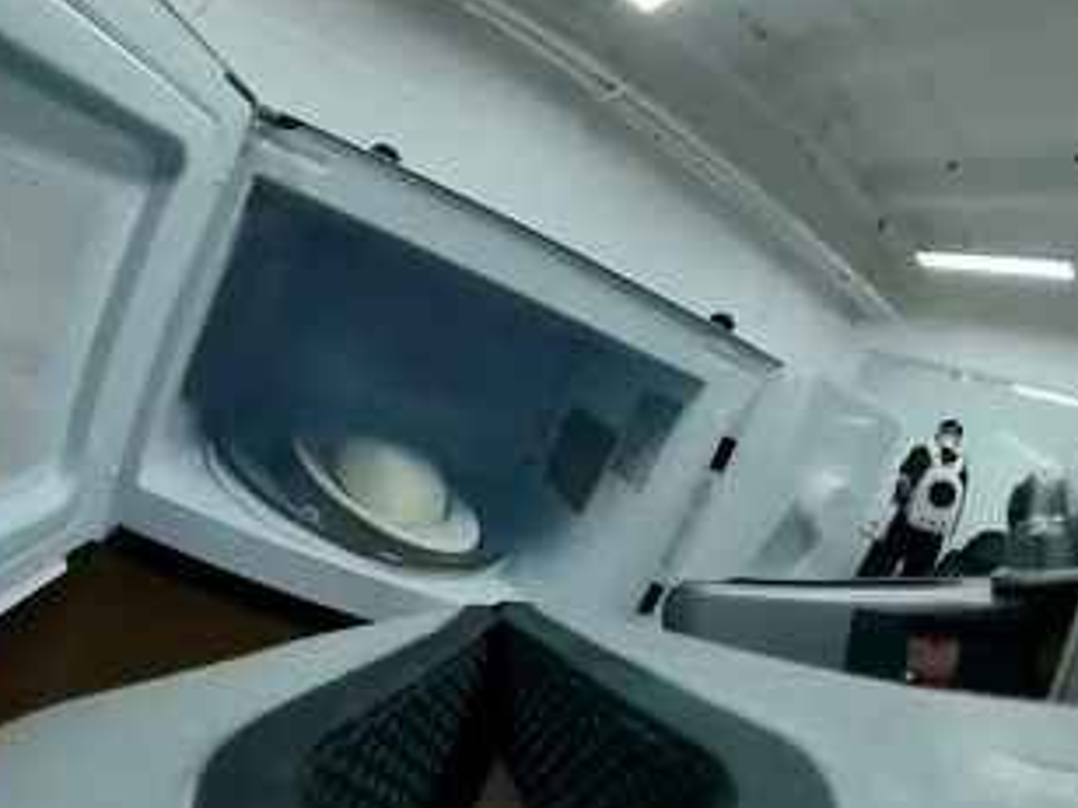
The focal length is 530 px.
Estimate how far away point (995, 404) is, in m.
3.50
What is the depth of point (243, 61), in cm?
287.2
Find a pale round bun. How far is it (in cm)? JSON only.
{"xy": [379, 473], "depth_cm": 33.2}
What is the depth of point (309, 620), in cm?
28.2
